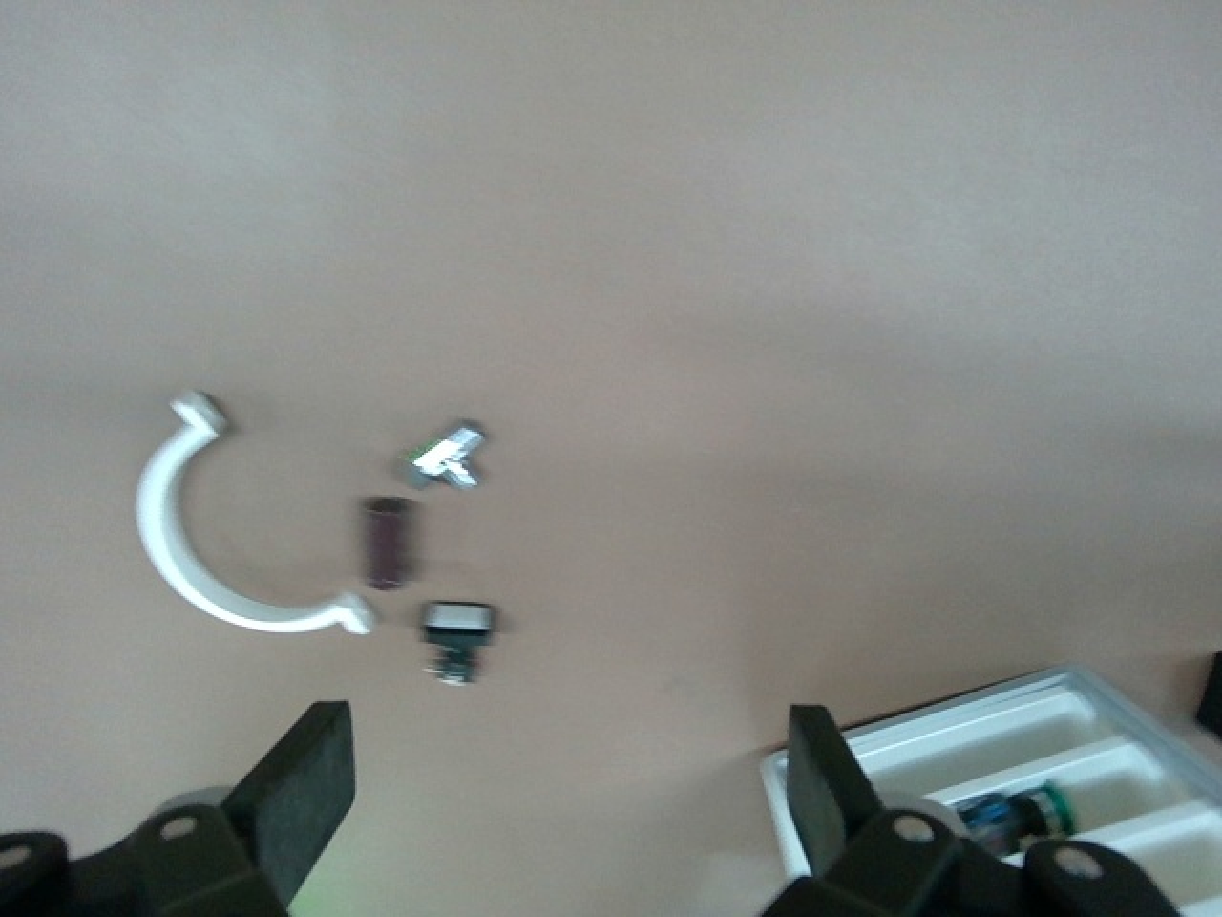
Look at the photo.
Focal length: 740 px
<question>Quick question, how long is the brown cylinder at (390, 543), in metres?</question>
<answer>About 0.066 metres</answer>
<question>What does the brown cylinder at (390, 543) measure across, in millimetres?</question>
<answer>About 35 millimetres</answer>
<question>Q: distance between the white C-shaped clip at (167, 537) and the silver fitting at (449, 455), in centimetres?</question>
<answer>About 20.4 centimetres</answer>
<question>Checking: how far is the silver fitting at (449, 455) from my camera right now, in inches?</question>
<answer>About 20.0 inches</answer>
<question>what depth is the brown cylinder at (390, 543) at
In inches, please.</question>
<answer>About 20.4 inches</answer>
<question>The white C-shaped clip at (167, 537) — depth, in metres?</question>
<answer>About 0.507 metres</answer>
